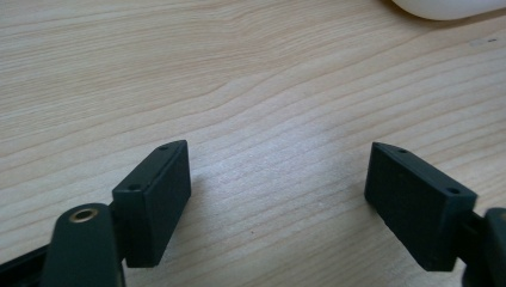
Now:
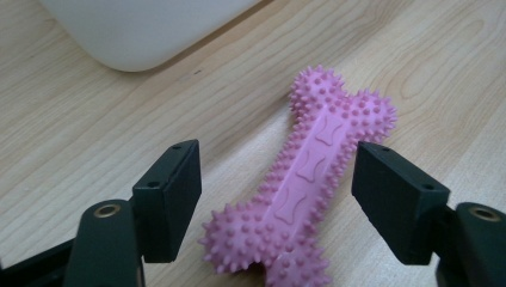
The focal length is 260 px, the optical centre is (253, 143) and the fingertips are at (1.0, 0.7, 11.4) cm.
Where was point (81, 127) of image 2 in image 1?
[360, 54]
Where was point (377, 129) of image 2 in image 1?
out of view
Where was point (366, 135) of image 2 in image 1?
out of view
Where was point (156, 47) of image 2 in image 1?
out of view
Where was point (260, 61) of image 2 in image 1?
out of view
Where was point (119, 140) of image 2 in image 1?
[405, 79]
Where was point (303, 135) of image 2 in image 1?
out of view
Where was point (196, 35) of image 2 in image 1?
out of view
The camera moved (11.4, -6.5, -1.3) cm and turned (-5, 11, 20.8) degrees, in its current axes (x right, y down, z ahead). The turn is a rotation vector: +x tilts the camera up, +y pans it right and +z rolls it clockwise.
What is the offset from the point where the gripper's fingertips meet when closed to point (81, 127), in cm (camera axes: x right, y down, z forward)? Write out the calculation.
Same point in image 1: (360, 54)
Lens distortion: small
Without the rotation = (360, 54) rotated by (5, -11, -20.8) degrees = (268, 9)
Parallax in x = 268 − 81 = 187 px
Pixels from centre = 268 − 253 = 15 px
Depth = (focal length × move right − pixels from centre × move ahead) / parallax = (260 × 11.4 − 15 × (-1.3)) / 187 = (2964 − (-19.5)) / 187 = 2983.5 / 187 = 16.0 cm
Right of the camera = (x − centre x) × depth / focal length = (81 − 253) × 16.0 / 260 = -10.6 cm
Down from the camera = (y − centre y) × depth / focal length = (127 − 143) × 16.0 / 260 = -1.0 cm
From the fingertips = (right, down, depth) − fingertips = (-10.6, -1.0, 16.0) − (1.0, 0.7, 11.4) = (-11.6, -1.7, 4.6) cm
Would the fingertips close on that exact spot? no
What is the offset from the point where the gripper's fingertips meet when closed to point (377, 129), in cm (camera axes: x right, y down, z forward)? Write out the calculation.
Same point in image 1: out of view, so can't triangulate
Estimated depth ≈ 12.9 cm
Right of the camera = (x − centre x) × depth / focal length = (377 − 253) × 12.9 / 260 = 6.2 cm
Down from the camera = (y − centre y) × depth / focal length = (129 − 143) × 12.9 / 260 = -0.7 cm
From the fingertips = (right, down, depth) − fingertips = (6.2, -0.7, 12.9) − (1.0, 0.7, 11.4) = (5.2, -1.4, 1.5) cm
Would the fingertips close on that exact spot? no
